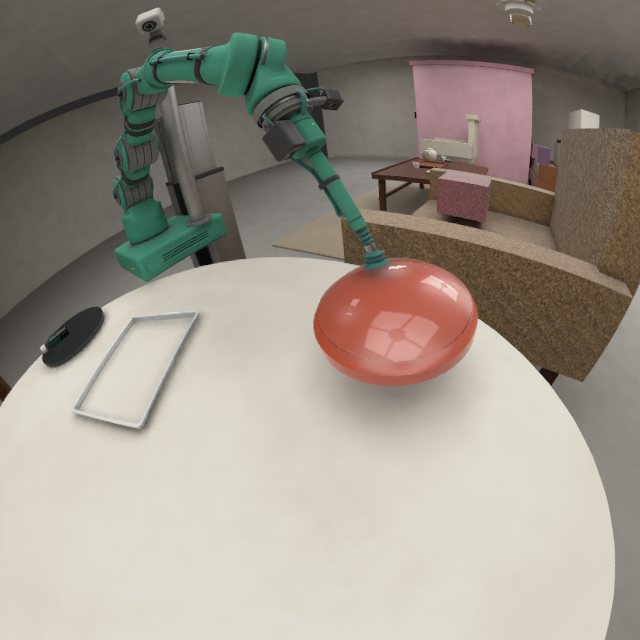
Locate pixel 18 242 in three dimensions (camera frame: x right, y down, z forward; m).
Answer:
(-6.046, -1.554, 2.978)

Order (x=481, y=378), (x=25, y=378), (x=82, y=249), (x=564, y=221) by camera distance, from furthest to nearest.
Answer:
(x=82, y=249) > (x=564, y=221) > (x=25, y=378) > (x=481, y=378)

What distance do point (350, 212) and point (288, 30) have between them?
219.12 inches

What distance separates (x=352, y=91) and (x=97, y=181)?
7.186 meters

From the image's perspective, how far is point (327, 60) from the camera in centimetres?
512.5

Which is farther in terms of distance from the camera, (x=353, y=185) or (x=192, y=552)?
(x=353, y=185)

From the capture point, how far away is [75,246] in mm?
4172

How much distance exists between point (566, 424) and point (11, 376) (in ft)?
12.581

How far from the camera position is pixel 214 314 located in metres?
0.517

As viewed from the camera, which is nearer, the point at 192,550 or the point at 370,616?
the point at 370,616

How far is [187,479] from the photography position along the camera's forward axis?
0.870 ft

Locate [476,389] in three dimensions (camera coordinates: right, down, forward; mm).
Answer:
(205, 91, 315)

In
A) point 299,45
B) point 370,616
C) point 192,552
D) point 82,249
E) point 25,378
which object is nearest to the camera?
point 370,616

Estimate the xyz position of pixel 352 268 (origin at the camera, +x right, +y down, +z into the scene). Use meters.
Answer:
(0.070, -0.111, 0.585)

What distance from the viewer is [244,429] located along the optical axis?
318mm

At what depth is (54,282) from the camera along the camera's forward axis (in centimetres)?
344.1

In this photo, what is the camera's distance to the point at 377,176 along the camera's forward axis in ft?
8.450

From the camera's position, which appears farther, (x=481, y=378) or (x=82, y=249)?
(x=82, y=249)

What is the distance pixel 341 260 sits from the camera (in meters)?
2.187

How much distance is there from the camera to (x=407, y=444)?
0.911ft

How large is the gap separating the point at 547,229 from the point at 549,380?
3.095 ft

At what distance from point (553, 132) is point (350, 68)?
18.995ft

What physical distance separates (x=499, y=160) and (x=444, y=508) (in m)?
6.225
